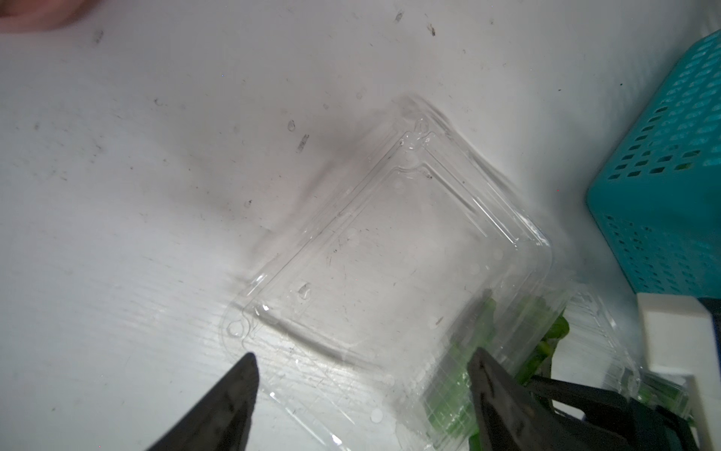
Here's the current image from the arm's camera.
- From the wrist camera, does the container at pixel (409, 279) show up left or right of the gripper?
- My answer: right.
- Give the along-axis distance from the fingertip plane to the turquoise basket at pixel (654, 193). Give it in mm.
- The turquoise basket at pixel (654, 193) is 108 mm ahead.
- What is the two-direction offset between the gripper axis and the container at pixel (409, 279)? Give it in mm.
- Aligning the claw with the container at pixel (409, 279) in the gripper's own frame takes 36 mm right and 29 mm down.
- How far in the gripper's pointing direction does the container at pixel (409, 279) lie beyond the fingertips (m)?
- 0.082 m more.
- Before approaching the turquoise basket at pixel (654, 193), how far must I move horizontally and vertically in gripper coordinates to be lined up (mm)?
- In the tool frame, pointing the fingers straight at the turquoise basket at pixel (654, 193) calls for a shift of 213 mm right and 23 mm up.
